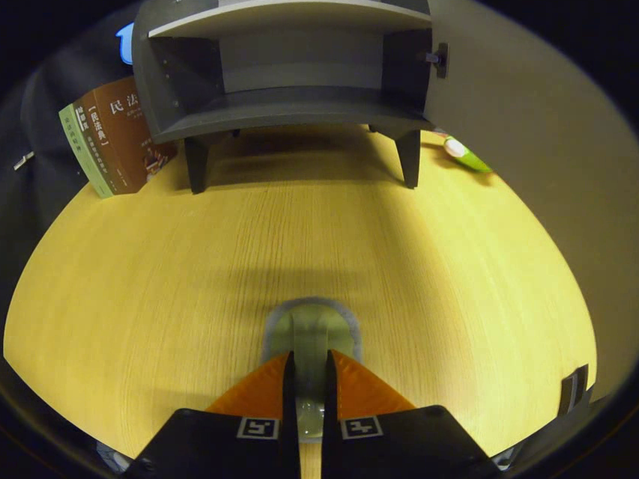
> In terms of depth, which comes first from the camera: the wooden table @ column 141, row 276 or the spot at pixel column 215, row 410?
spot at pixel column 215, row 410
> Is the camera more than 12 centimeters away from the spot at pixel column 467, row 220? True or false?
true
